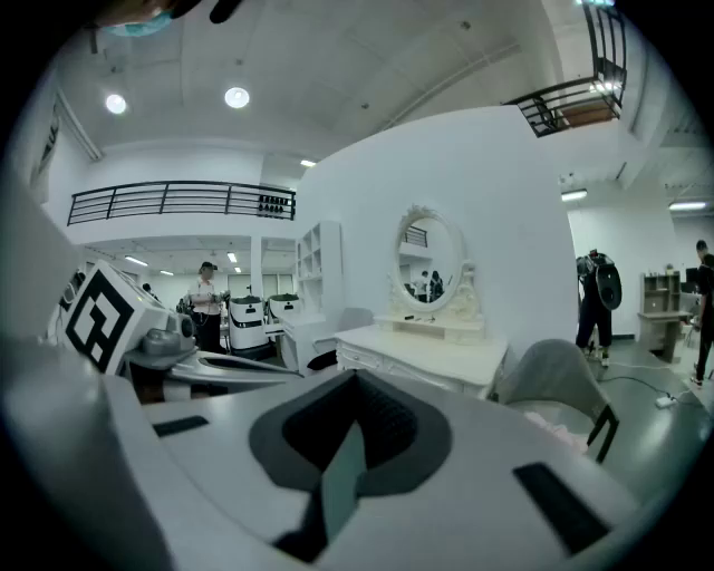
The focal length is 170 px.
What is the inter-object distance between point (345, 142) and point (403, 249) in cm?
500.6

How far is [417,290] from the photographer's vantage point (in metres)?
1.125

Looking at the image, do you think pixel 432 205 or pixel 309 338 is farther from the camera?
pixel 309 338

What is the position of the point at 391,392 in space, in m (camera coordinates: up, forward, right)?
(-0.053, 0.075, 0.016)

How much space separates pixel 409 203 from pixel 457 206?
1.243 feet

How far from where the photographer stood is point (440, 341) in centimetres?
82.2

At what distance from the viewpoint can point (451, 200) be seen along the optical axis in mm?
895

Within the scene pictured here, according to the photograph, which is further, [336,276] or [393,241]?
[336,276]

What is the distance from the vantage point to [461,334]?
73.2 centimetres

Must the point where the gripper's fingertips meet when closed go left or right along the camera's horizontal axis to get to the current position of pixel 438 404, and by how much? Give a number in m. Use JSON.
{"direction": "right", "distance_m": 0.042}

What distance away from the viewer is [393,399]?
0.069 meters

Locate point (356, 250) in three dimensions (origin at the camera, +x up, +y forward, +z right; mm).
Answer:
(358, 1704, -31)

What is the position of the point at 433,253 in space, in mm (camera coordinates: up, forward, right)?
(203, 1022, 475)

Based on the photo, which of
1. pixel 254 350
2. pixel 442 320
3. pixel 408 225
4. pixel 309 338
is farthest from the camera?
pixel 254 350

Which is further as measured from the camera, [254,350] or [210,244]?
[210,244]

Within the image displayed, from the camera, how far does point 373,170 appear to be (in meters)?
1.472

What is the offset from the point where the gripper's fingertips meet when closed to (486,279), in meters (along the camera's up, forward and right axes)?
(0.084, 0.654, 0.675)

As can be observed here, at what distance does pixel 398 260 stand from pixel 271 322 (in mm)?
2481

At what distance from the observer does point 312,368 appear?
1.616 meters

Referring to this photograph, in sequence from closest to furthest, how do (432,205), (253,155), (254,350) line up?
(432,205), (254,350), (253,155)

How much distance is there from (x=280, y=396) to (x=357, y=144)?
2395mm

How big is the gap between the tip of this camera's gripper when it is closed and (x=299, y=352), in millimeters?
1746

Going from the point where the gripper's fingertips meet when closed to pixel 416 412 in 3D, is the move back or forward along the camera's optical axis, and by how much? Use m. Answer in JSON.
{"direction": "back", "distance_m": 0.049}

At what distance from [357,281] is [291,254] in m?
3.988

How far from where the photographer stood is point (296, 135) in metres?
3.717

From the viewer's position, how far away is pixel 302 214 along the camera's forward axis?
3.160 m

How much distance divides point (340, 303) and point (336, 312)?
0.112 m
